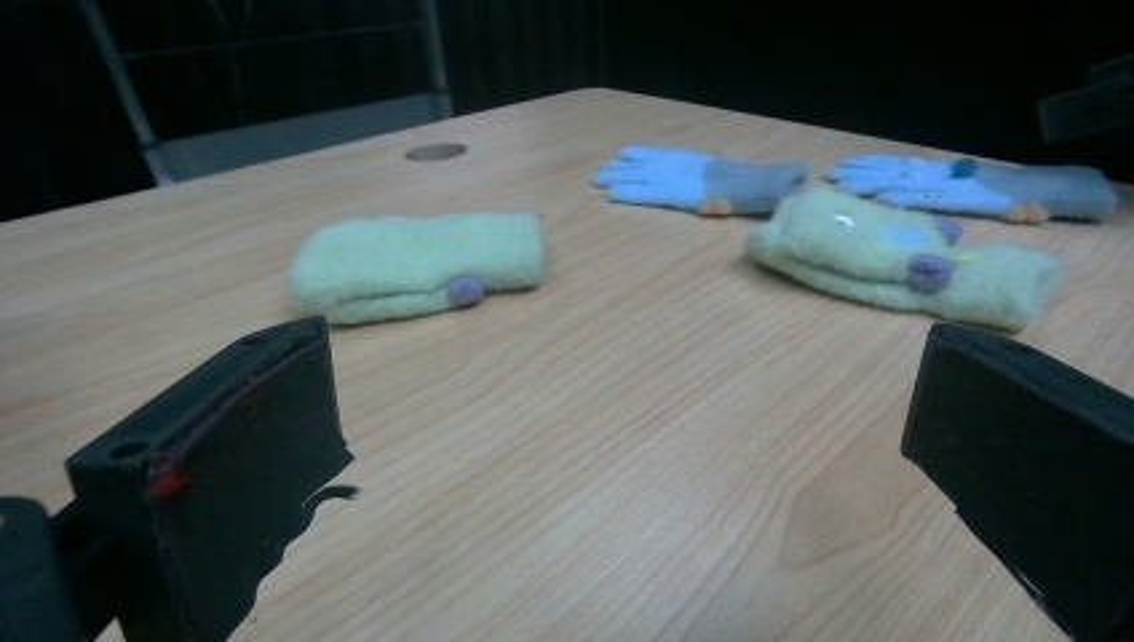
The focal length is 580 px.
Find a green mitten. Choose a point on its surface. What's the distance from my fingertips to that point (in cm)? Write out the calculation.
Where the fingertips would meet: at (616, 360), depth ~ 11.4 cm
Green mitten: at (383, 268), depth ~ 24.9 cm
Forward = object depth - fingertip depth = 24.9 - 11.4 = 13.5 cm
Right of the fingertips ~ -8.8 cm
Down from the fingertips ~ -3.0 cm
Straight-line distance = sqrt(forward**2 + right**2 + down**2) = sqrt(13.5**2 + (-8.8)**2 + (-3.0)**2) = 16.4 cm
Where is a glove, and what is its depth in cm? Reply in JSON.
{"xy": [656, 177], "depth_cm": 36.3}
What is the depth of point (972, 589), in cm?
13.8
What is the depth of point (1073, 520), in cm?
6.5
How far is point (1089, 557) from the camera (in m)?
0.063
